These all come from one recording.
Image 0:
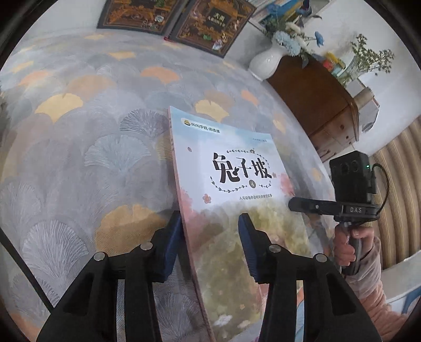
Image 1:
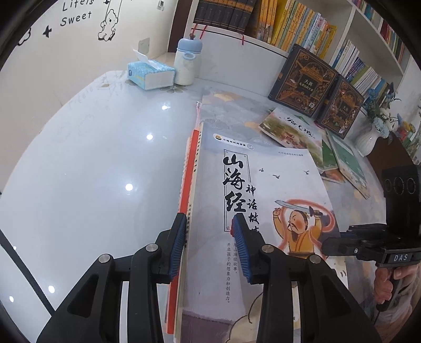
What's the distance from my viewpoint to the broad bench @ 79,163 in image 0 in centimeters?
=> Close to 9.5 cm.
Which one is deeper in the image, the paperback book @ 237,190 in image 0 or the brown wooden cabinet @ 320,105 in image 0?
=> The brown wooden cabinet.
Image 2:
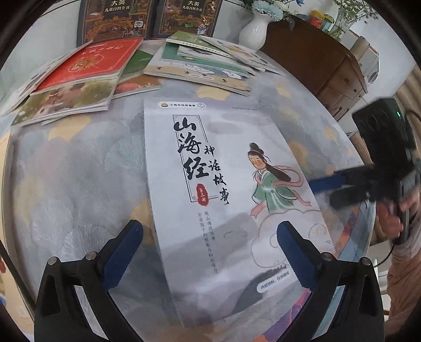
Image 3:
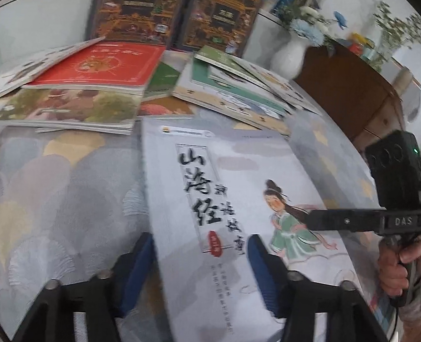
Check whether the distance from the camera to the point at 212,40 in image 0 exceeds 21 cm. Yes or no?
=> yes
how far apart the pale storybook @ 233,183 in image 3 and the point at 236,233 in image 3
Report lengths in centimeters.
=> I get 4.5 cm.
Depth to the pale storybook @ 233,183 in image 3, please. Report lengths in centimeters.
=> It's roughly 16.3 cm from the lens.
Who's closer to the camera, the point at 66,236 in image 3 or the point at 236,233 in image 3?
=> The point at 66,236 in image 3 is nearer.
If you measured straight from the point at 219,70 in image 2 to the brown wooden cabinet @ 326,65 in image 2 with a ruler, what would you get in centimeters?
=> About 45.0 cm, straight-line.
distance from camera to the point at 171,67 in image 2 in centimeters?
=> 20.1 cm.
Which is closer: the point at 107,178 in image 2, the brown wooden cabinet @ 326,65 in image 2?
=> That's the point at 107,178 in image 2.
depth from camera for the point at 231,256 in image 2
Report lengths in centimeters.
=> Maybe 11.6 cm.
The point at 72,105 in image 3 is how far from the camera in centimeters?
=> Roughly 14.2 cm from the viewpoint.
